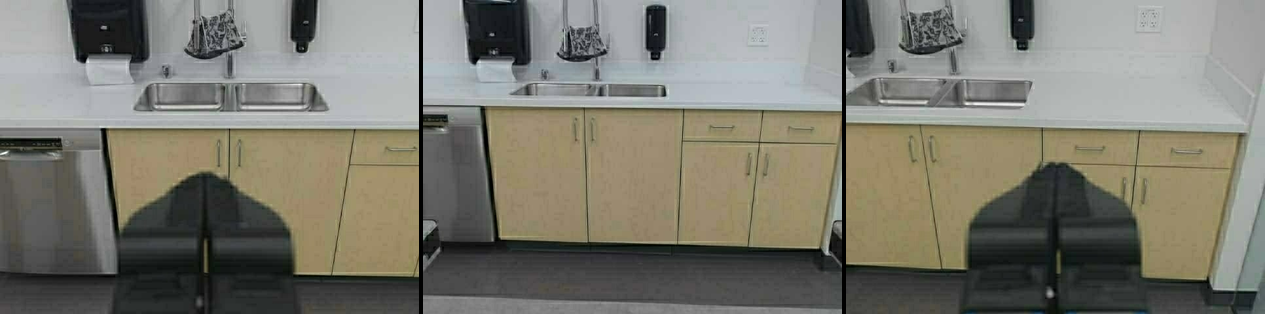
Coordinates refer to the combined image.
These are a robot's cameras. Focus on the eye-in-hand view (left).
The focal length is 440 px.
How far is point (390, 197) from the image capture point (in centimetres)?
158.1

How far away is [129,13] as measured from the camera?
5.529 ft

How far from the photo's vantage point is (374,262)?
1.724 m

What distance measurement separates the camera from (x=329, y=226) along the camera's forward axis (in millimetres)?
1651

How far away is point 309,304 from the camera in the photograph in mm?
1744

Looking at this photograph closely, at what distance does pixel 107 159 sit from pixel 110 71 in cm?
41.2

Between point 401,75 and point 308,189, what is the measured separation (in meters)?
0.741

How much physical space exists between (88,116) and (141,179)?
11.58 inches

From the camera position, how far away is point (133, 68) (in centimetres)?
194.1

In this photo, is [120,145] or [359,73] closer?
[120,145]

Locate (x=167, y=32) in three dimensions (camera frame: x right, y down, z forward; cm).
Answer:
(-18.4, -59.4, 187.3)

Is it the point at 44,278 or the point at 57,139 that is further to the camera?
the point at 44,278

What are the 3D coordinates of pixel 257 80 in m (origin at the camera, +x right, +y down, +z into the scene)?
(0.203, -0.386, 1.870)

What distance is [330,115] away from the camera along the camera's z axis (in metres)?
1.472

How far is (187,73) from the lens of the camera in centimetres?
194.2

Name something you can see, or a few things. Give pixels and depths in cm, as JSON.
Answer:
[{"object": "cloth", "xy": [214, 34], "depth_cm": 172.4}]

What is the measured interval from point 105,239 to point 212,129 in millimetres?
644
